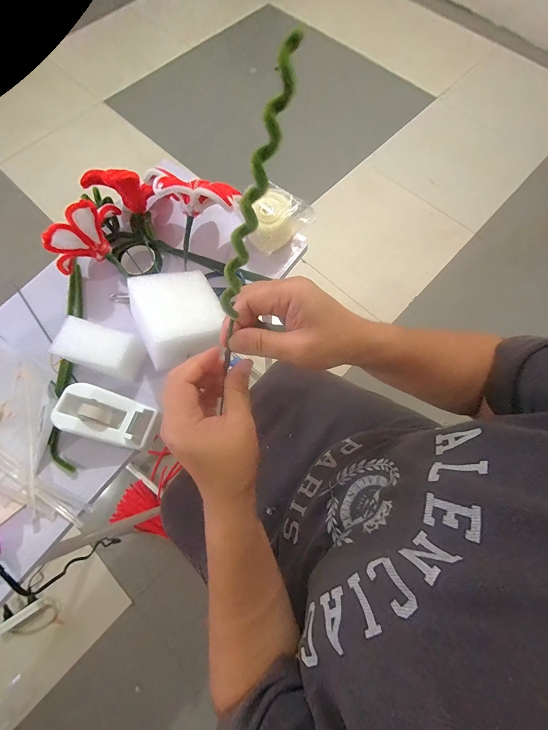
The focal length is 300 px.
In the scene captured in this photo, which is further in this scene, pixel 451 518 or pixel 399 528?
pixel 399 528

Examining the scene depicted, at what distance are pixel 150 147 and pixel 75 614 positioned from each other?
184.5 centimetres

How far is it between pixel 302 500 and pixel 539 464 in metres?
0.24

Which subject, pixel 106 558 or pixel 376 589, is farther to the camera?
pixel 106 558

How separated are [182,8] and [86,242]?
240.4 cm

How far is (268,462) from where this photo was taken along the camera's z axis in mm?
513

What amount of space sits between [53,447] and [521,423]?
0.45 m

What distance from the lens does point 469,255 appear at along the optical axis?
1.33 meters

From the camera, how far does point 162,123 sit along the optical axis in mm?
1513

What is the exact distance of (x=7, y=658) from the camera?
79.6 cm

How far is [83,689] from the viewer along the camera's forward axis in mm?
773

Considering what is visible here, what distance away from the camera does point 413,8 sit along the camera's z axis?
174.8 centimetres

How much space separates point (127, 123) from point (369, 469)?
1933 millimetres

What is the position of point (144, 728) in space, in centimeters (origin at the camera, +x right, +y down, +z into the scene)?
(-36.2, 102.0, 84.1)

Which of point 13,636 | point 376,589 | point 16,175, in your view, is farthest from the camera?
point 16,175

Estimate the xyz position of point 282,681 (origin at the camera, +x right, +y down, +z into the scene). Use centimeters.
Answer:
(0.7, 24.5, 23.2)

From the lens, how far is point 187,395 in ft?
0.71

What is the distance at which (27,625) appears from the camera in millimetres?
830

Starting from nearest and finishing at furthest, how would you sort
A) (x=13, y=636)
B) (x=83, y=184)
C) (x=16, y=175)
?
(x=83, y=184) < (x=13, y=636) < (x=16, y=175)

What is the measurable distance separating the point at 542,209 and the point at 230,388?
1737 millimetres

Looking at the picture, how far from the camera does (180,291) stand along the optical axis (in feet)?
1.09

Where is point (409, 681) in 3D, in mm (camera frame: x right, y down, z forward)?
(74, 172, 163)
